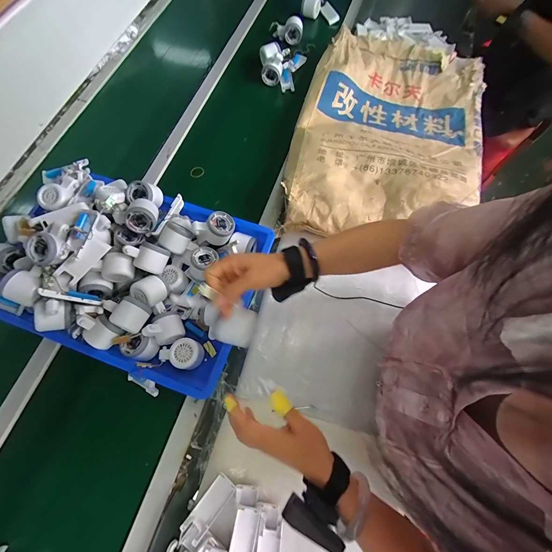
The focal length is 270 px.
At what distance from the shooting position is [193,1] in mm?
1207

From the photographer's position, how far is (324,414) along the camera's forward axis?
20.77 inches

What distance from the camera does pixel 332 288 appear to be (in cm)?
60.8

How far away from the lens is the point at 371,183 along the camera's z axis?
629 mm

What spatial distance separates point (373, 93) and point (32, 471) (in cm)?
123.2

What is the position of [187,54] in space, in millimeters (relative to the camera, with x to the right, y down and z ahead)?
(-448, -1116, 1378)

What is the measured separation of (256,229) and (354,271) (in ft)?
0.83

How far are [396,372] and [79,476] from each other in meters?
0.68

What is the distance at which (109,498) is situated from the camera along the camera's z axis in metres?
0.58

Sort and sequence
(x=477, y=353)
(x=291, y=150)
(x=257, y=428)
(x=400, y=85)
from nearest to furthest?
1. (x=477, y=353)
2. (x=257, y=428)
3. (x=291, y=150)
4. (x=400, y=85)

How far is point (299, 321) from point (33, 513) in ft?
2.02

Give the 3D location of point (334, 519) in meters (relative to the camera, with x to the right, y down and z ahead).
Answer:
(0.067, 0.278, 0.312)

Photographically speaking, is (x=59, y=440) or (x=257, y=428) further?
(x=59, y=440)

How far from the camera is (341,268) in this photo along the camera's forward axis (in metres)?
0.43

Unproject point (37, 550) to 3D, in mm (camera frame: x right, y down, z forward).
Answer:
(-428, 493, 490)

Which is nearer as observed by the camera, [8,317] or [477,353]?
[477,353]

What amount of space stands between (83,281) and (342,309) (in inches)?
20.99

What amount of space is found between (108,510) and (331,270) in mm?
679

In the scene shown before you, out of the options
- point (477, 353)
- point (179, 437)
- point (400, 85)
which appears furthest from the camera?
point (400, 85)

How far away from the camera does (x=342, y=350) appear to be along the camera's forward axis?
59.5 cm

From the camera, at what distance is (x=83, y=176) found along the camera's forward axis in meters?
0.63

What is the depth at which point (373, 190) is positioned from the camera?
2.055ft

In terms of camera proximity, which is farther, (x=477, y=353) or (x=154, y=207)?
(x=154, y=207)
